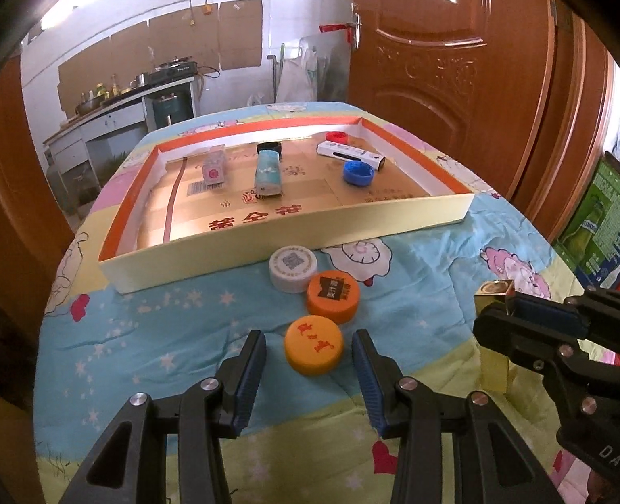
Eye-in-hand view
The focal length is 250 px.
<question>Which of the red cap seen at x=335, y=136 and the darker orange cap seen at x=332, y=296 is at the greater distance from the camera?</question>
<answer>The red cap.</answer>
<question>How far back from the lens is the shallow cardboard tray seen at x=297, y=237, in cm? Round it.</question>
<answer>About 16 cm.</answer>
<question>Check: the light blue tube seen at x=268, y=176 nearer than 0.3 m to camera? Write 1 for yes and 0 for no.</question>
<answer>1</answer>
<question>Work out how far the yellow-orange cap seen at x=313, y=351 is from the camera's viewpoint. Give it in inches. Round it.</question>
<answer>About 4 in.</answer>
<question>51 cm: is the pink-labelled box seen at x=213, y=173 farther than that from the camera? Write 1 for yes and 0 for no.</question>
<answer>0</answer>
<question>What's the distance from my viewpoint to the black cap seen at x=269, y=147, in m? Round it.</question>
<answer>About 0.28 m.</answer>
